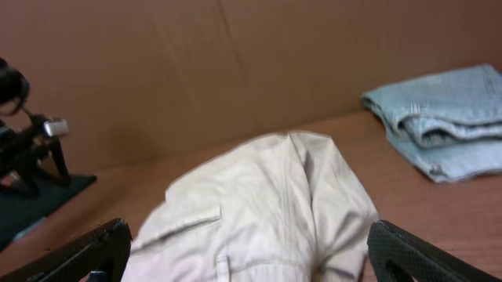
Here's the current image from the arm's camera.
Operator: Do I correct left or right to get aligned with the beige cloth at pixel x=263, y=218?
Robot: right
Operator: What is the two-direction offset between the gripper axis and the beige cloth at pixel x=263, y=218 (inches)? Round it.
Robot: 1 inch right, then 4 inches down
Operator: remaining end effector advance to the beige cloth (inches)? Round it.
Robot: about 5 inches
